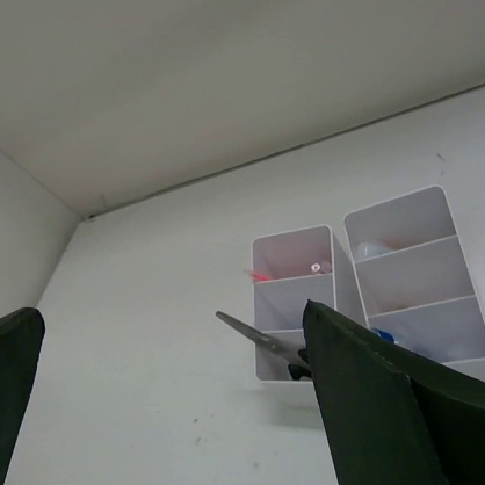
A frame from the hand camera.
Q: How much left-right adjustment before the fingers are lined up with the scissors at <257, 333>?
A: My estimate is 7.9 centimeters right.
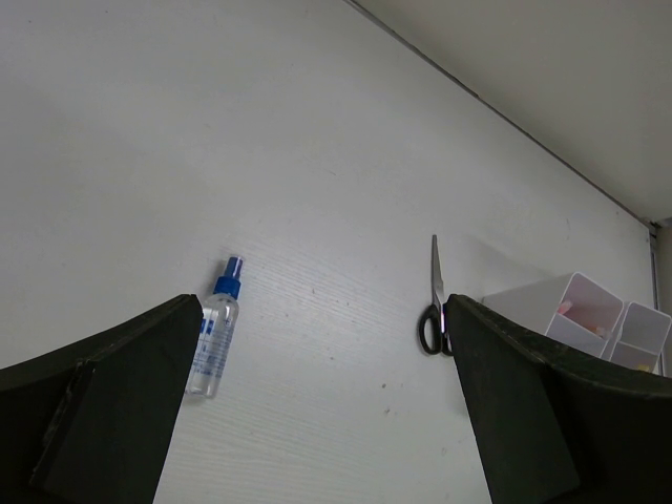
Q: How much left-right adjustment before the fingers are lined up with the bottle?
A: My estimate is 10.5 centimeters left.
